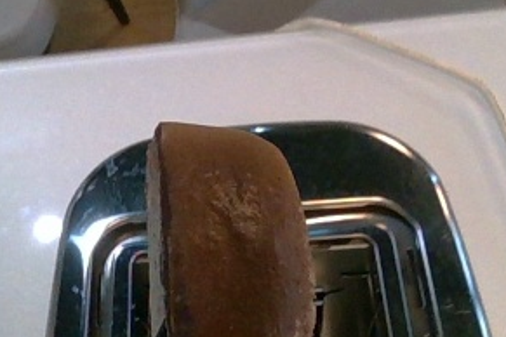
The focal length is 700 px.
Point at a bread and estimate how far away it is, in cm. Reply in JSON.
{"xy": [237, 280], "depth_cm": 8.2}
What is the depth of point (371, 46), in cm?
52.7
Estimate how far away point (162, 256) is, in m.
0.086
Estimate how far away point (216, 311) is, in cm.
7.9
